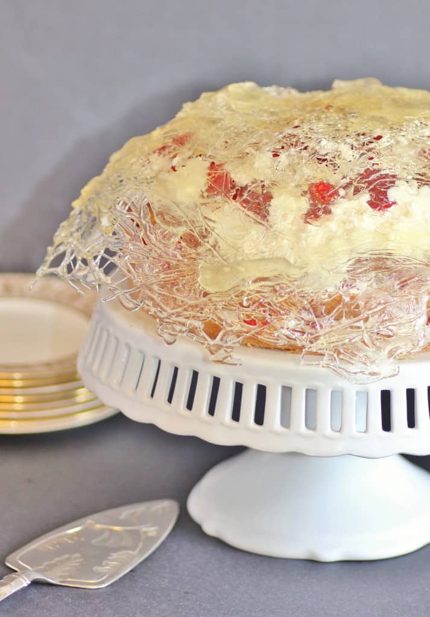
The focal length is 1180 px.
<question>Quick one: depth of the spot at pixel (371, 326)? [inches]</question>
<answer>25.6 inches</answer>
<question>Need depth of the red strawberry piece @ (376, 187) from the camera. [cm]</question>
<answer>66.0 centimetres</answer>
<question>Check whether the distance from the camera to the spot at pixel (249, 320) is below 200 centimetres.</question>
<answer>Yes</answer>
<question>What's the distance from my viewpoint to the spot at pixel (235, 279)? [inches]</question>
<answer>25.3 inches</answer>
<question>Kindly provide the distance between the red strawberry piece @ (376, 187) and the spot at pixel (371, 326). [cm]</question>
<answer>7.8 centimetres</answer>
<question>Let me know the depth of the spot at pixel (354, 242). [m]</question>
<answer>0.640 metres</answer>
